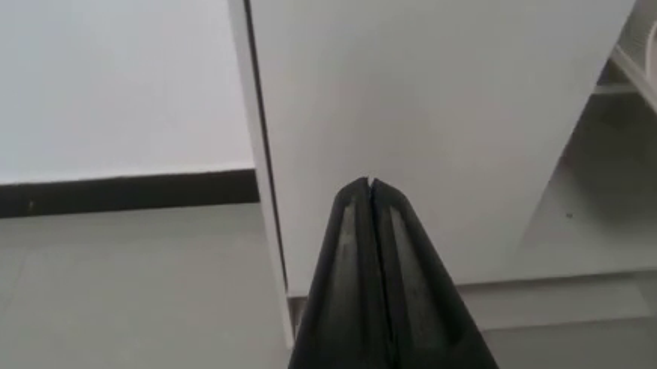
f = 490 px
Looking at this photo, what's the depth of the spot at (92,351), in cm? Roughly 58.0 centimetres.
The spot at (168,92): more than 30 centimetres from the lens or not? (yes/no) yes
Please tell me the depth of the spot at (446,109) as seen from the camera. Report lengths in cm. The spot at (446,109) sits about 33.2 centimetres away.
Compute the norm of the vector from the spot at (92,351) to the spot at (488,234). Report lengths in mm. Roughly 479 millimetres in a straight line.
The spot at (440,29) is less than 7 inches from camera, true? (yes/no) no
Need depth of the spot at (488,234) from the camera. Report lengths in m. Around 0.445 metres.
